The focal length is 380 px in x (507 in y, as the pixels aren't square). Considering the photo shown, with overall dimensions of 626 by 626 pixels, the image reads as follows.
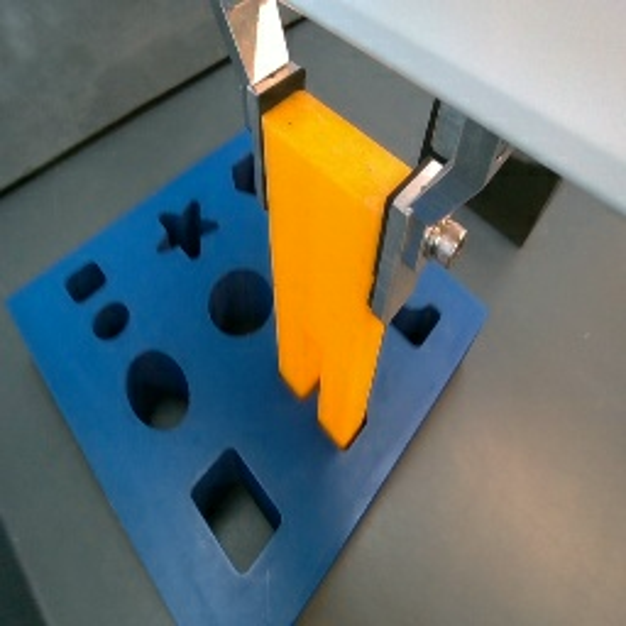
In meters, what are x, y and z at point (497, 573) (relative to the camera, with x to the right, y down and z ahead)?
(0.114, 0.115, 0.226)

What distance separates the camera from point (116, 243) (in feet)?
0.870

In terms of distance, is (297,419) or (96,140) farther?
(96,140)

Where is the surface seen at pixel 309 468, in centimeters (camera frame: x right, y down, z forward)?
(0.2, 6.0, 20.2)

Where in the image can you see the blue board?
(99, 368)

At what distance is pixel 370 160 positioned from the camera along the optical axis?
118 mm

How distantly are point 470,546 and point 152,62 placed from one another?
45.5 cm

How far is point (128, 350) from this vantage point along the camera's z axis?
228 millimetres

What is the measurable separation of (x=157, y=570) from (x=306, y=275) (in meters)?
0.125

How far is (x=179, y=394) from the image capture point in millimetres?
261

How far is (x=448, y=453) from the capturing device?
258 millimetres

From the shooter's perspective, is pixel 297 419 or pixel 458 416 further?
pixel 458 416

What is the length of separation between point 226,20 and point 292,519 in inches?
6.39

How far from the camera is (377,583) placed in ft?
0.723

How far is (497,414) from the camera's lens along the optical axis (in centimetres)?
27.3

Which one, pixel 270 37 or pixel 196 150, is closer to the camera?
pixel 270 37

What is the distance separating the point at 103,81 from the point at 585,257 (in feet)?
1.604

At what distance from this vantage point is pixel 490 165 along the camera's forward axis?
0.088 meters
